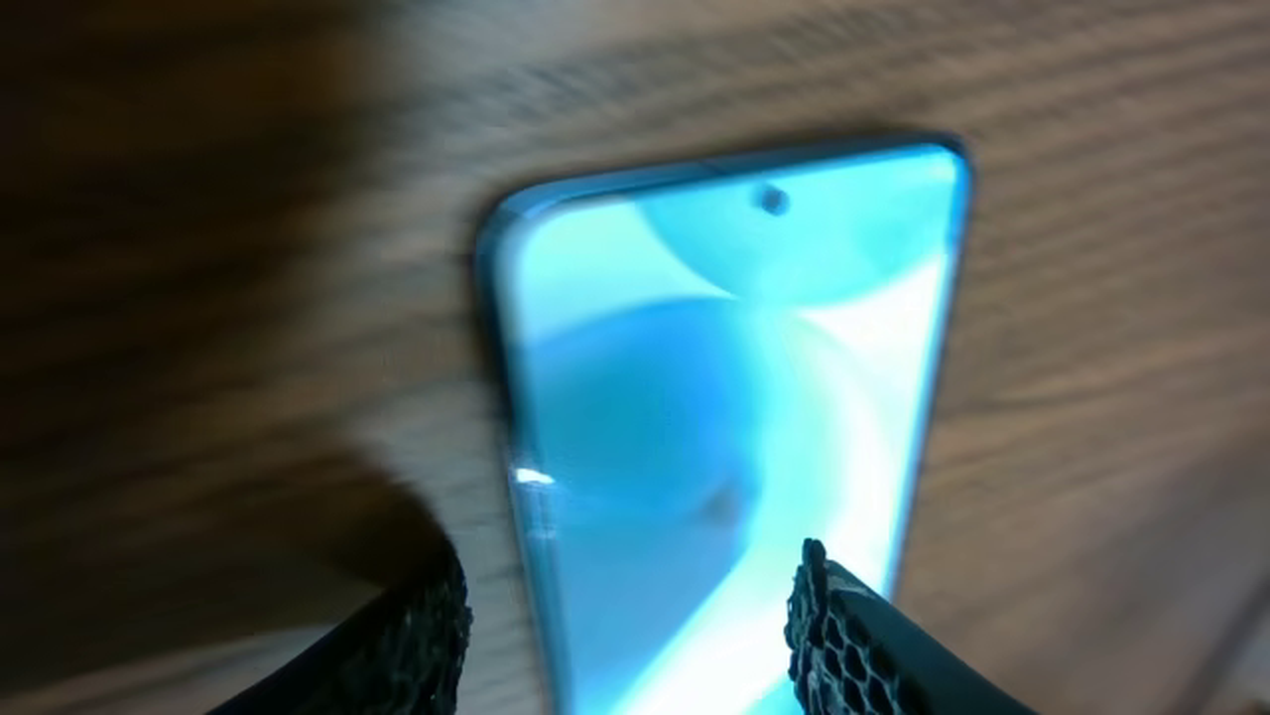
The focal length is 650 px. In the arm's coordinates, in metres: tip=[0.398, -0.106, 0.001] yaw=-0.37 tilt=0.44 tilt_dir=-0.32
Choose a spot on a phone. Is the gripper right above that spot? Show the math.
Phone: pixel (717, 290)
Going straight down, the gripper lands at: (607, 549)
Error right in the picture ≈ 0.016 m
Error up in the picture ≈ 0.042 m
Picture right, in the arm's axes = (cos(yaw), sin(yaw)) = (cos(-0.37), sin(-0.37)) = (0.932, -0.362)
Picture up, in the arm's axes = (-sin(yaw), cos(yaw)) = (0.362, 0.932)
Move = error right × picture right + error up × picture up = 0.016 × (0.932, -0.362) + 0.042 × (0.362, 0.932) = (0.030, 0.033) m
Target = tip + move = (0.398, -0.106) + (0.030, 0.033) = (0.428, -0.073) m
Length of the move = √(0.030² + 0.033²) = 0.045 m
Lined up (within 0.02 m)? 0.045 ≥ 0.02, so no
